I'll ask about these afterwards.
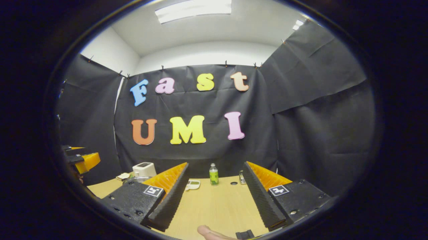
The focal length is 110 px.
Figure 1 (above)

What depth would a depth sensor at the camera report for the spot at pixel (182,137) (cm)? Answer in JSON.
{"value_cm": 103.2}
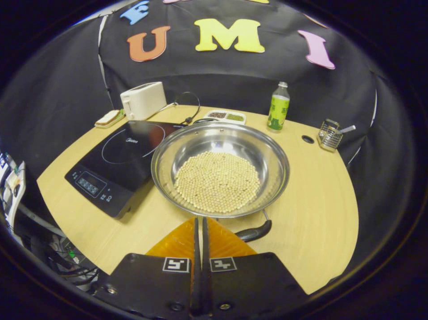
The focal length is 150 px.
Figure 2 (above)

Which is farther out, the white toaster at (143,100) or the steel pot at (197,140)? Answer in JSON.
{"value": "white toaster"}
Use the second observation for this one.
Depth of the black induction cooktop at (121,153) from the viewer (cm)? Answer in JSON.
{"value_cm": 32.5}
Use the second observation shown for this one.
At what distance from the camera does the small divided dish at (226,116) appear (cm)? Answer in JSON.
{"value_cm": 58.2}
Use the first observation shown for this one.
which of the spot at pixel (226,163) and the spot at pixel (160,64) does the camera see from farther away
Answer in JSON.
{"value": "spot at pixel (160,64)"}
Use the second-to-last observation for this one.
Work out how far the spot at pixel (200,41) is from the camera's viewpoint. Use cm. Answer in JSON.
{"value_cm": 176.9}
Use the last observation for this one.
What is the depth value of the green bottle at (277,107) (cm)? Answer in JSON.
{"value_cm": 43.1}
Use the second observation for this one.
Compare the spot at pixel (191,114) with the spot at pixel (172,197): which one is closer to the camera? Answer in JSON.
{"value": "spot at pixel (172,197)"}
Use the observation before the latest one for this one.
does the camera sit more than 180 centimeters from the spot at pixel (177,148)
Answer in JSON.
{"value": false}
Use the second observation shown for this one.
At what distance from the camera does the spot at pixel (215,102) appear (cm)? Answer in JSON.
{"value_cm": 78.2}
